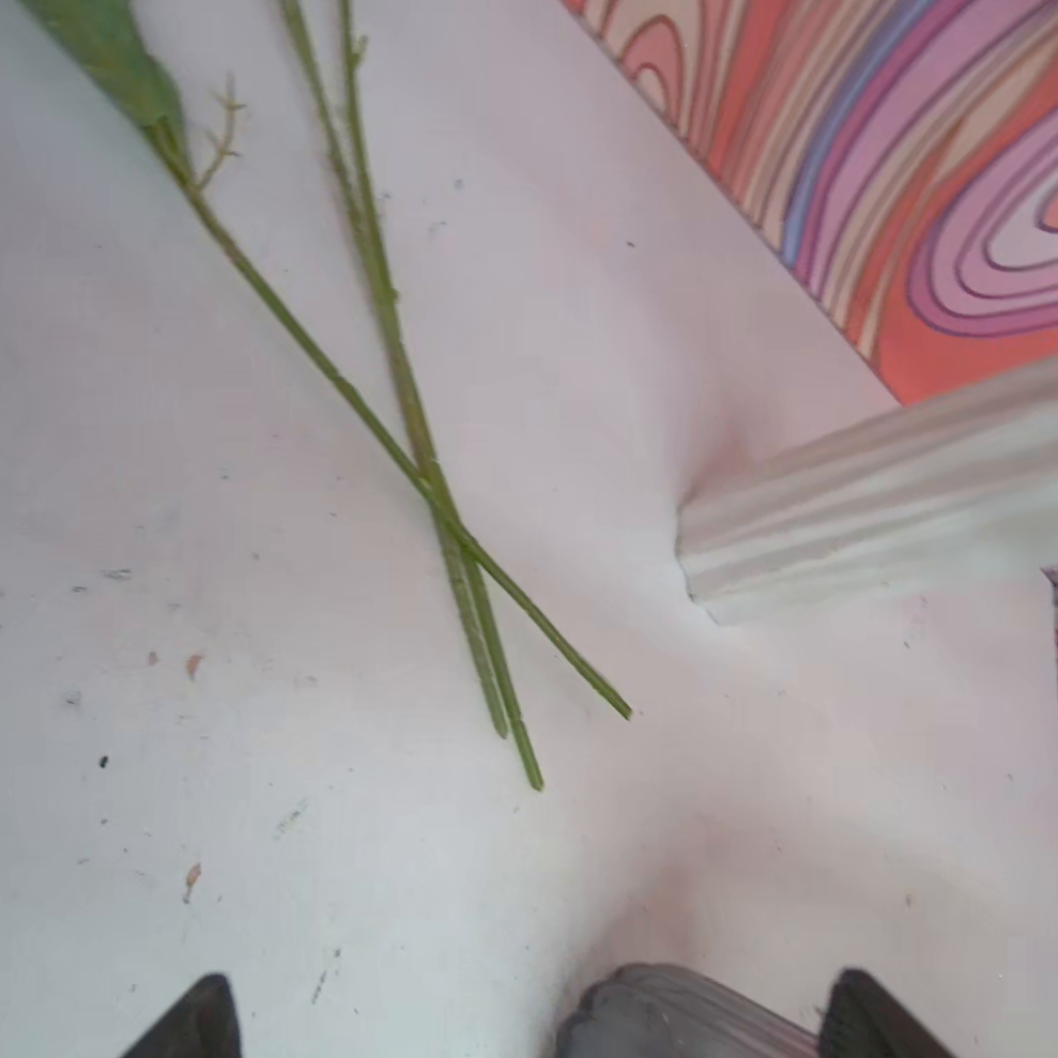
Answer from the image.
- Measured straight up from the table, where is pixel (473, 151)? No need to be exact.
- 0cm
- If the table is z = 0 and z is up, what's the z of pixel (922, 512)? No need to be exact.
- 13cm
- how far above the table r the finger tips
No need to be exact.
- 17cm
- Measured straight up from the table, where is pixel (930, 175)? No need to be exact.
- 9cm
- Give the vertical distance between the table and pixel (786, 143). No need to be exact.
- 3cm
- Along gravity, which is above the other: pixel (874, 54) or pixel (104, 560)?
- pixel (874, 54)
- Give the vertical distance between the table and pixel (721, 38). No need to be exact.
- 4cm
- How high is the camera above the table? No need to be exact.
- 25cm
